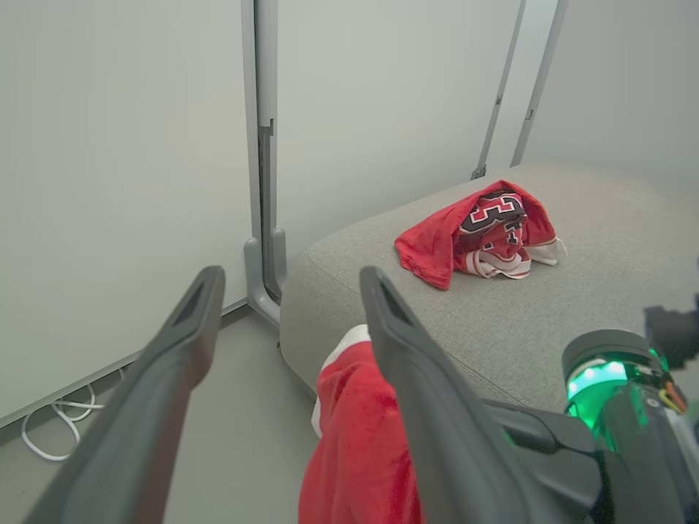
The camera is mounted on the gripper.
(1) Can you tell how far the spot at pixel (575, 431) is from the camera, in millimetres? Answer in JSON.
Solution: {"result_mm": 134}
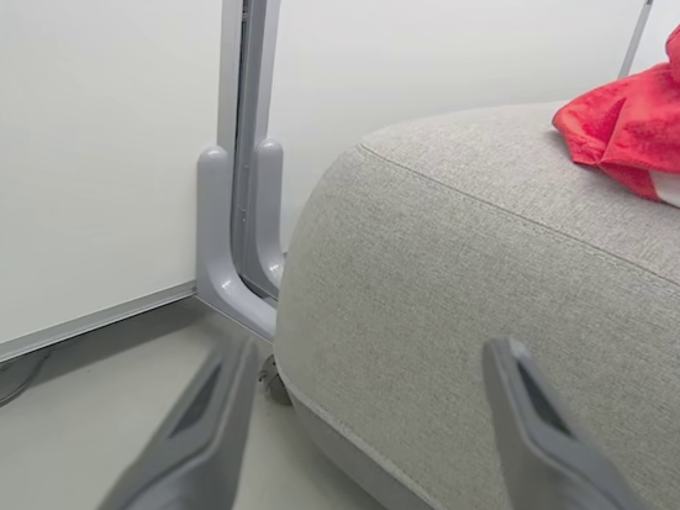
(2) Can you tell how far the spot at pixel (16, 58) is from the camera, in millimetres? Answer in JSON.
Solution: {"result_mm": 507}
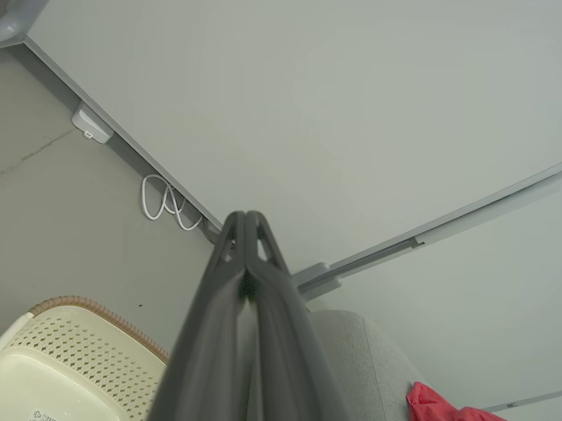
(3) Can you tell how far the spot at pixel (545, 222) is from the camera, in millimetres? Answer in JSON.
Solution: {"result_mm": 832}
